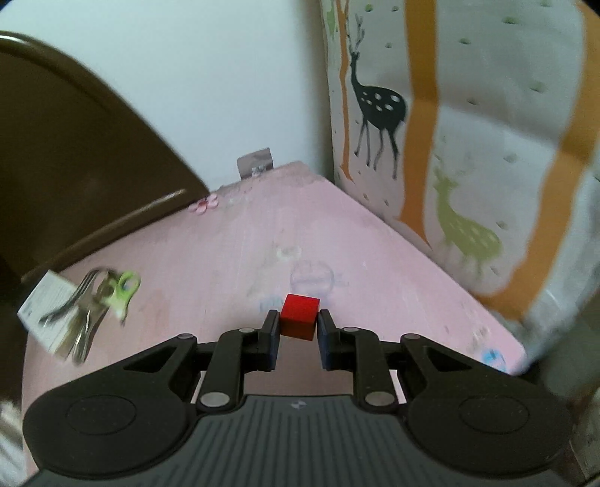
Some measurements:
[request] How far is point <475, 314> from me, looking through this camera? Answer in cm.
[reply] 19.6 cm
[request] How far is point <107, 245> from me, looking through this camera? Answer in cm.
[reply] 33.2 cm
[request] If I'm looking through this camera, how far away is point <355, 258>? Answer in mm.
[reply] 262 mm
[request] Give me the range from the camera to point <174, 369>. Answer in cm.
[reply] 7.0 cm
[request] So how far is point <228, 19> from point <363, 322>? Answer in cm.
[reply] 37.1 cm
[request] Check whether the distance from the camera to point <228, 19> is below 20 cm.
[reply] no
